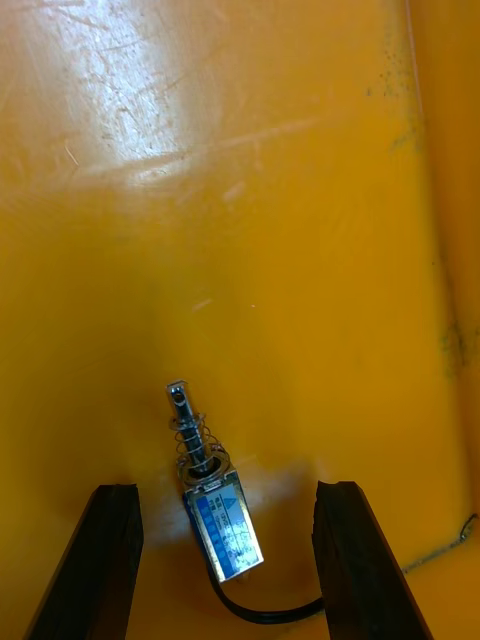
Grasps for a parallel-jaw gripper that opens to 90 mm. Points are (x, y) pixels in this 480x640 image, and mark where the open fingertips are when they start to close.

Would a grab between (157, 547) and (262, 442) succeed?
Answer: Yes

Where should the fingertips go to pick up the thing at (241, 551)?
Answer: [[155, 576], [285, 486]]

